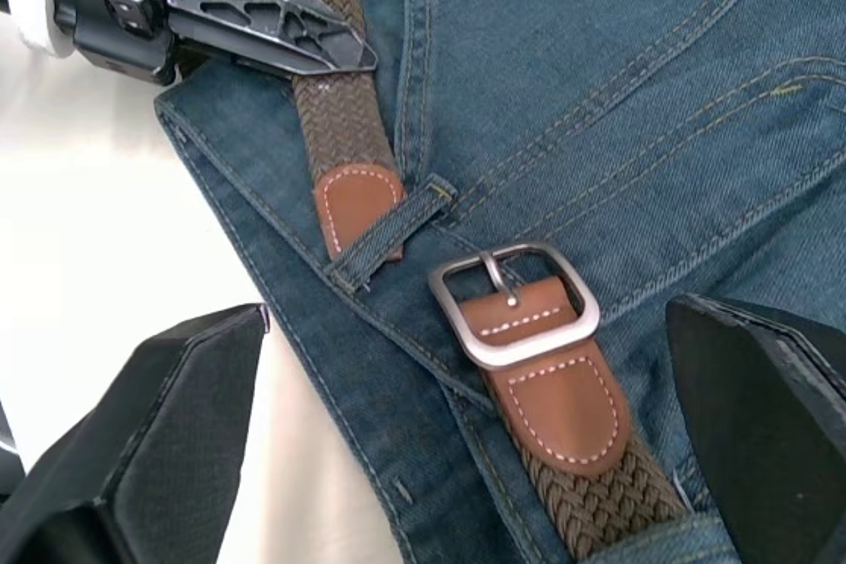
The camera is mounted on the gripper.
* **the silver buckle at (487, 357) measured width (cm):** 4.0
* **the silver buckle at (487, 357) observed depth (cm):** 15.5
